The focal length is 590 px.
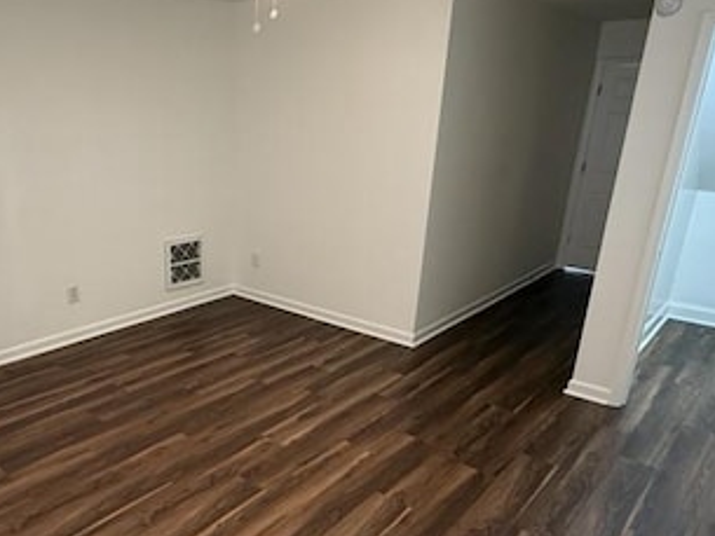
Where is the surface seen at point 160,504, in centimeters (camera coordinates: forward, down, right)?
(239, 104, -87)

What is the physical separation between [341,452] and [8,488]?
1.60 m

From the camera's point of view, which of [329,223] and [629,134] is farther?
[329,223]

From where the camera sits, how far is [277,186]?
487 cm

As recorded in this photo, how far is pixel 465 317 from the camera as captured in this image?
5.12 m

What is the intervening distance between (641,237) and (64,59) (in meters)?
3.57

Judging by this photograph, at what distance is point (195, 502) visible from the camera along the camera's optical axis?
2.43 meters

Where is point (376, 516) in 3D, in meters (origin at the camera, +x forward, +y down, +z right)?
(2.51, 1.08, 0.06)

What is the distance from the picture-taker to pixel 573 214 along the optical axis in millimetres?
6732

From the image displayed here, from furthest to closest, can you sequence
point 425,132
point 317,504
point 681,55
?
point 425,132
point 681,55
point 317,504

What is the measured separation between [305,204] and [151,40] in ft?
5.40

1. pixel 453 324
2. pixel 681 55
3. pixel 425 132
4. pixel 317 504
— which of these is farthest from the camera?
pixel 453 324

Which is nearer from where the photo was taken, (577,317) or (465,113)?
(465,113)

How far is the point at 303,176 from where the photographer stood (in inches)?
186

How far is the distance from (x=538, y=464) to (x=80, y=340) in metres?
3.08

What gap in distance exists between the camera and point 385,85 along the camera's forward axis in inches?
165

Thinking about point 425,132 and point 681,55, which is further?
point 425,132

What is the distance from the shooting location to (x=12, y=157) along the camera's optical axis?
3.43 meters

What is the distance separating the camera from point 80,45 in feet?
12.2

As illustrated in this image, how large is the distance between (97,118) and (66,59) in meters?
0.41

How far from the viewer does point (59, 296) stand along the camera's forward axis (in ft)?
12.6

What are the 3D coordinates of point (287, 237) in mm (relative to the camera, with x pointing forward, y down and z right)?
(4902, -232, -634)

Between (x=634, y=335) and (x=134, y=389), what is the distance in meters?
2.90
